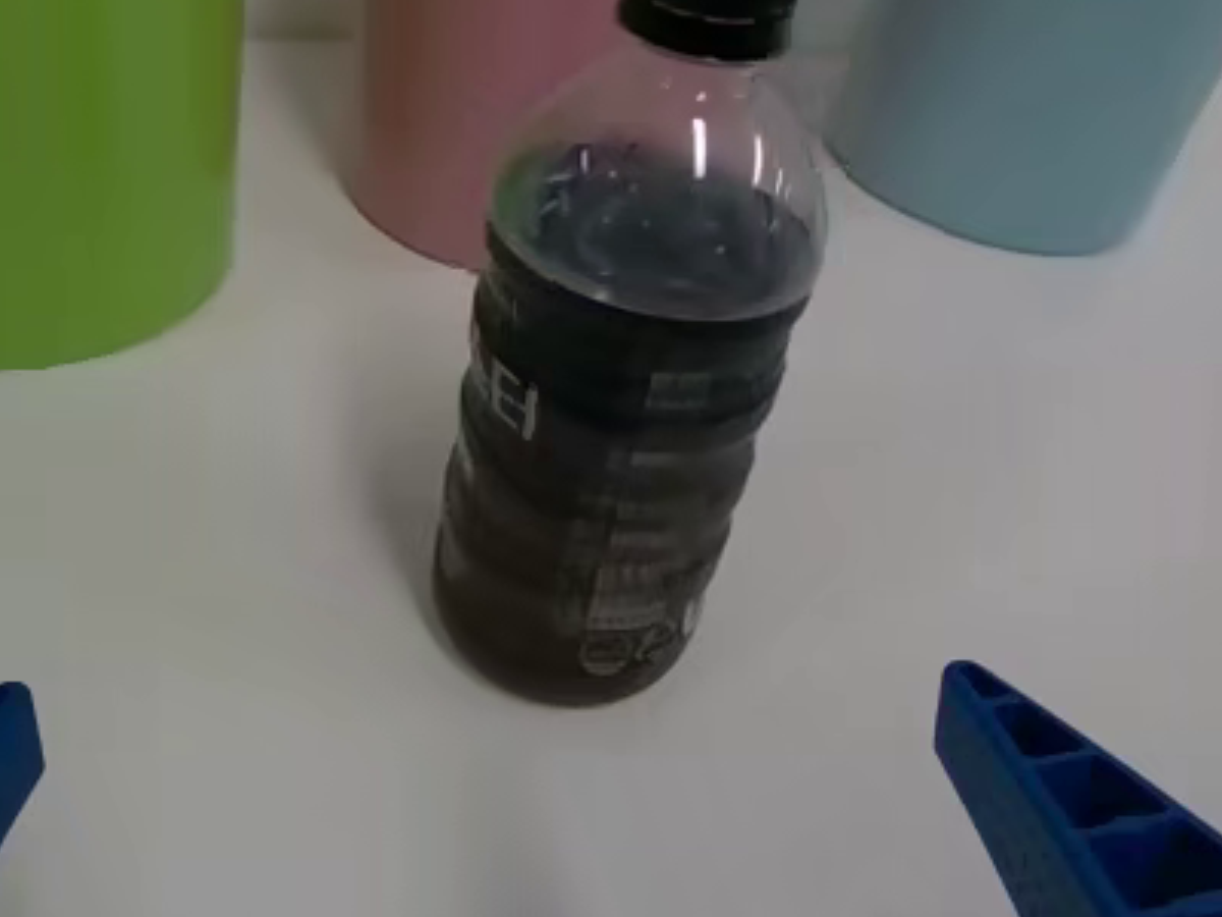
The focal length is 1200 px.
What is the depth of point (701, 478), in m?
0.25
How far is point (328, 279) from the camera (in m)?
0.43
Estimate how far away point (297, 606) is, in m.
0.30
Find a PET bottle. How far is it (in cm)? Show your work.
Position in the image: (636, 346)
Edges: (486, 243), (786, 347)
Size in the image = √((786 − 486)² + (347 − 243)²) = 318 px
True size ≈ 6.3 cm
Distance = focal length × true size / size in the image = 1200 × 6.3 / 318 = 23.8 cm
